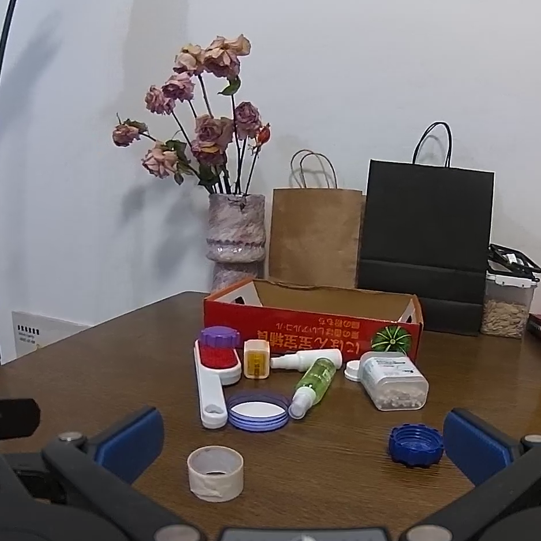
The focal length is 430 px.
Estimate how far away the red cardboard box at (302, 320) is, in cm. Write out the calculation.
Real span ~ 31.9 cm
Endpoints: (204, 310), (420, 332)
Apparent span = sqrt((420 - 204)**2 + (332 - 310)**2) = 217 px
Depth = focal length * real span / apparent span = 430 * 31.9 / 217 = 63.2 cm
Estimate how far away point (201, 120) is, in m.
0.745
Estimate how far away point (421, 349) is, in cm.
69.3
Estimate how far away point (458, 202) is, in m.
0.765
